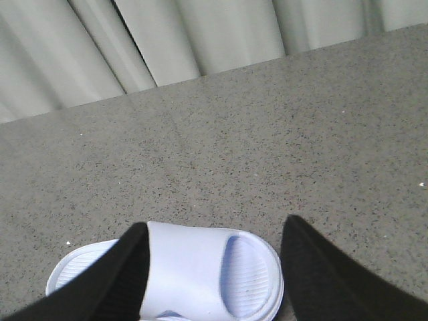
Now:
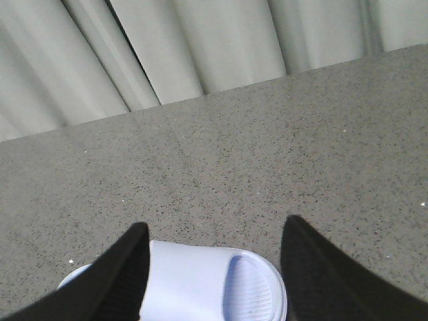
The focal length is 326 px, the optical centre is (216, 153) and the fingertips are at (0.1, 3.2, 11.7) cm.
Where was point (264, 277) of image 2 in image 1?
[261, 257]
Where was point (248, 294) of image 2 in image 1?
[244, 273]
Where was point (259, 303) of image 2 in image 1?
[255, 282]
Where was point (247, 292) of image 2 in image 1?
[244, 271]
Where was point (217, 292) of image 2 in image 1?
[214, 272]
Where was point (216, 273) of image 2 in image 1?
[213, 254]
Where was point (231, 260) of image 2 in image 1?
[228, 240]
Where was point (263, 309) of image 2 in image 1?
[260, 288]
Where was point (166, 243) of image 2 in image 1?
[164, 224]
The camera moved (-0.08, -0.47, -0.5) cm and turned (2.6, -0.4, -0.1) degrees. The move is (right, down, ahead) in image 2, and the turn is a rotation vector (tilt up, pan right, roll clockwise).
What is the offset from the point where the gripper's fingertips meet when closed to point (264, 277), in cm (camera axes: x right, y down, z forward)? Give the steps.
In image 1: (261, 257)
Lens distortion: small
Corrected for the turn = (261, 257) rotated by (-2.6, 0.4, 0.1) degrees = (264, 274)
Disparity in y = 274 - 277 = -3 px, too small to triangulate
Depth ≈ 29.2 cm
Right of the camera = (x - centre x) × depth / focal length = (264 - 216) × 29.2 / 326 = 4.3 cm
Down from the camera = (y - centre y) × depth / focal length = (277 - 153) × 29.2 / 326 = 11.1 cm
Offset = (right, down, depth) - fingertips = (4.3, 11.1, 29.2) - (0.1, 3.2, 11.7) = (4.2, 7.9, 17.5) cm
Between the fingers? no
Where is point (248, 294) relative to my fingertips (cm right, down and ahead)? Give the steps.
In image 1: (244, 273)
Lens distortion: small
Corrected for the turn = (244, 273) rotated by (-2.6, 0.4, 0.1) degrees = (247, 290)
Disparity in y = 290 - 294 = -4 px, too small to triangulate
Depth ≈ 29.3 cm
Right of the camera ≈ 2.8 cm
Down from the camera ≈ 12.5 cm
Offset = (right, down, depth) - fingertips = (2.8, 12.5, 29.3) - (0.1, 3.2, 11.7) = (2.7, 9.3, 17.6) cm
Between the fingers? no
